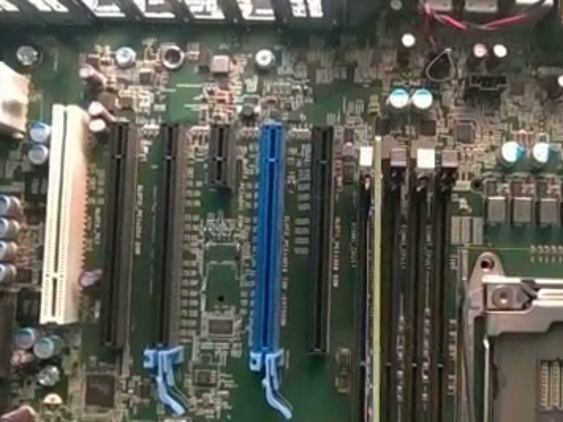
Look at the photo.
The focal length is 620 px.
The depth of pixel (158, 410) is 25 centimetres.
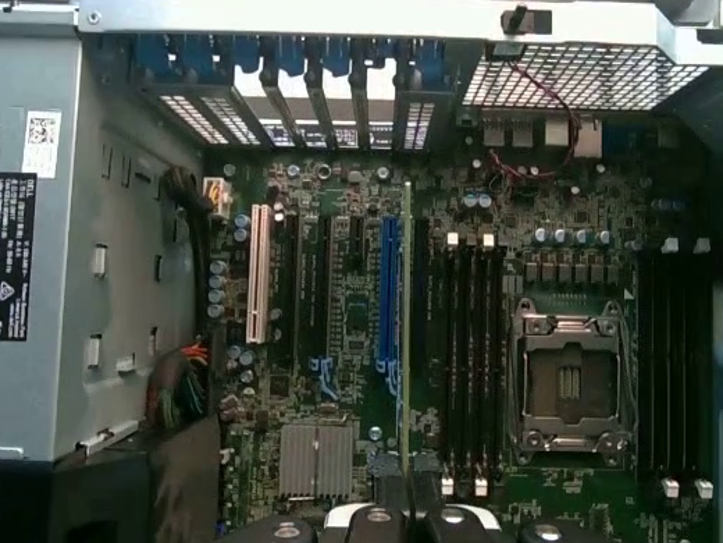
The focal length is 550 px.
The depth of pixel (193, 22) is 21 centimetres.
